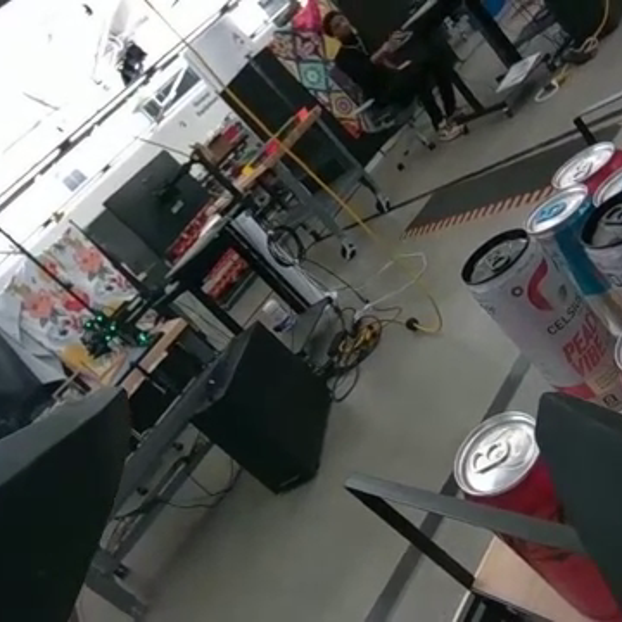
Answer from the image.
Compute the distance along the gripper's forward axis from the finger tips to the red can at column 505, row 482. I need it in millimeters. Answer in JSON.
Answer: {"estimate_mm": 141}
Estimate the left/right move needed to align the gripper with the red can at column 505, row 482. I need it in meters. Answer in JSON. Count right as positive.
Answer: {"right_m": 0.101}
